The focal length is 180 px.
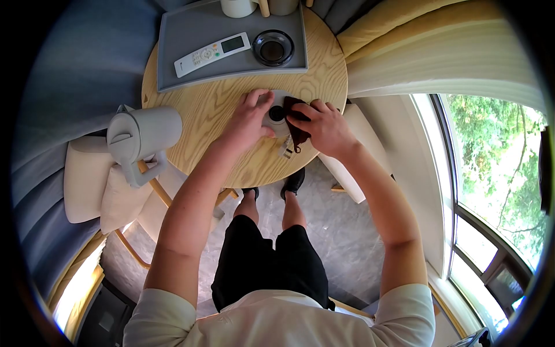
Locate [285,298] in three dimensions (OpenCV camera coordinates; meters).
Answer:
(0.007, 0.292, 0.334)

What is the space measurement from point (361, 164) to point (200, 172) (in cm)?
30.6

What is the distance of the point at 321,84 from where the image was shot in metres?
0.413

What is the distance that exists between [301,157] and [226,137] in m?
0.222

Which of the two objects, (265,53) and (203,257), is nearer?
(265,53)

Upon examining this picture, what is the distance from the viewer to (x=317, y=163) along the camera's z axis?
1.245 metres

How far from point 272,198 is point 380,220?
3.398 feet

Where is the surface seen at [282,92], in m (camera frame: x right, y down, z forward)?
(0.000, -0.189, 0.392)

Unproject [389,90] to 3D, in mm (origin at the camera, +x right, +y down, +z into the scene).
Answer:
(346, -264, 453)

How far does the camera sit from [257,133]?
365mm

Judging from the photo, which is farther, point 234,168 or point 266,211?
point 266,211

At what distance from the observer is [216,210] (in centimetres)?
85.9

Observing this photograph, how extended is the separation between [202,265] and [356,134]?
185.5 cm

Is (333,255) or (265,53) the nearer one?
(265,53)

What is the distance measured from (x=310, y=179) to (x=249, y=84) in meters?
0.963

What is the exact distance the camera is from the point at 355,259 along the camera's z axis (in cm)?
164.5

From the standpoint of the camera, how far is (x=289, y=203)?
1.094 metres

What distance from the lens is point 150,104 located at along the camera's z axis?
37.2cm

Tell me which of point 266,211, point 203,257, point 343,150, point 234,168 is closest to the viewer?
point 343,150

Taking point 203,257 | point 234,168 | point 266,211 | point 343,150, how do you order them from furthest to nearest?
point 203,257
point 266,211
point 234,168
point 343,150

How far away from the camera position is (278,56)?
359mm

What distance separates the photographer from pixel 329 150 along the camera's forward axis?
0.349 metres

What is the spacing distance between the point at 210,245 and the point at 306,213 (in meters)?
0.916
